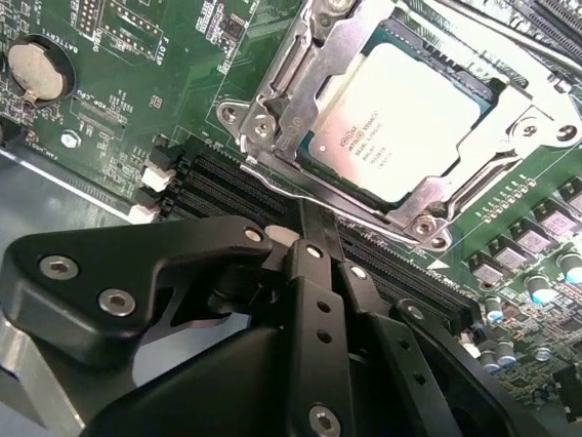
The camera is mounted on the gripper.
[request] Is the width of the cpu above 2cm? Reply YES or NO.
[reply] YES
